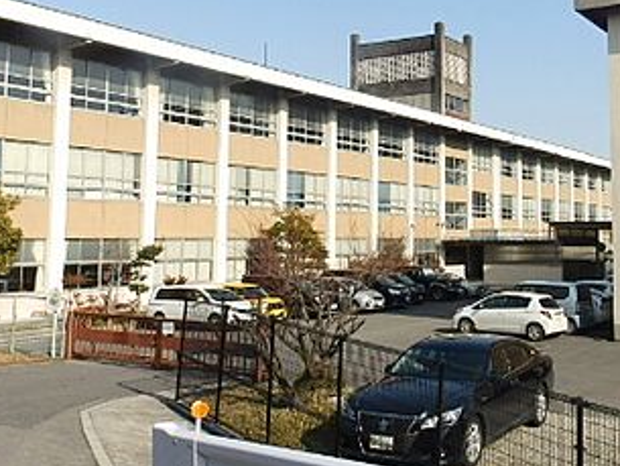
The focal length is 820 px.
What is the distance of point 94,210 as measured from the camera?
36.4 m

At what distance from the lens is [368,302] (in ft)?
119

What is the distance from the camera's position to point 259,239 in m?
39.9

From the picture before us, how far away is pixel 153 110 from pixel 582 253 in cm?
2768

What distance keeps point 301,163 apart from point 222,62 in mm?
8989

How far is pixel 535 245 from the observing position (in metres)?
50.9

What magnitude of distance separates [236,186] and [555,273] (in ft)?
62.9

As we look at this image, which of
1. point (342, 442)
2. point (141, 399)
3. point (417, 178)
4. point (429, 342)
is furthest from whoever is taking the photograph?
point (417, 178)

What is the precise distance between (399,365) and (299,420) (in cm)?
169

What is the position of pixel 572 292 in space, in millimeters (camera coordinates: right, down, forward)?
(9005, 2062, 27502)

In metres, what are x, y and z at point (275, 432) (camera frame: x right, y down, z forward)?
(-0.43, 2.63, 11.36)

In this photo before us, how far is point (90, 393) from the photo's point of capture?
15227 millimetres

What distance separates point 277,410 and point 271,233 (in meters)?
25.7

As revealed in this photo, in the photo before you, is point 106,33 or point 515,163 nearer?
point 106,33

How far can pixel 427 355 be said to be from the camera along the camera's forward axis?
1167 cm

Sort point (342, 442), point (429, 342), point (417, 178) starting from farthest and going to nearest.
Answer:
1. point (417, 178)
2. point (429, 342)
3. point (342, 442)

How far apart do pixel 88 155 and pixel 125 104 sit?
11.0ft

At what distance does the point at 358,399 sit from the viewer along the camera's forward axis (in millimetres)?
10277

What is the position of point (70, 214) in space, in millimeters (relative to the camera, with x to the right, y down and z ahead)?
(-9772, -842, 35482)

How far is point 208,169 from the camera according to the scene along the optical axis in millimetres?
42136

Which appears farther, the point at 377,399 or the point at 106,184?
the point at 106,184

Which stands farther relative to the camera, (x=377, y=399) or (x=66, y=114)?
(x=66, y=114)

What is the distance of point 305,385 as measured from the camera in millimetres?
13955
